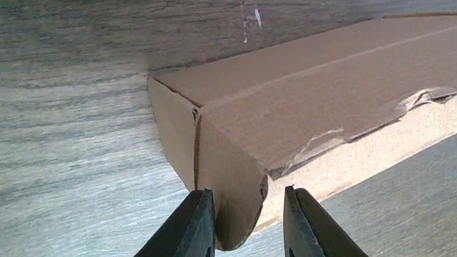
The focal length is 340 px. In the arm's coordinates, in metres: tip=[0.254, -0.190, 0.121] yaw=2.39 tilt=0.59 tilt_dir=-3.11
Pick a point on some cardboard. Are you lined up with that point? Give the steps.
Cardboard: pixel (301, 112)
Spot straight below the gripper: (169, 141)
Offset right in the image ≈ 0.012 m
Offset up in the image ≈ 0.028 m
Image right, in the arm's axes = (cos(yaw), sin(yaw)) = (cos(2.39), sin(2.39)) = (-0.731, 0.683)
Image up, in the arm's axes = (-sin(yaw), cos(yaw)) = (-0.683, -0.731)
Move = offset right · image right + offset up · image up = 0.012 · (-0.731, 0.683) + 0.028 · (-0.683, -0.731) = (-0.028, -0.012) m
Target = tip + move = (0.254, -0.190) + (-0.028, -0.012) = (0.226, -0.202) m
Distance to move = √((-0.028)² + (-0.012)²) = 0.030 m
Lined up (within 0.02 m)? 0.030 ≥ 0.02, so no
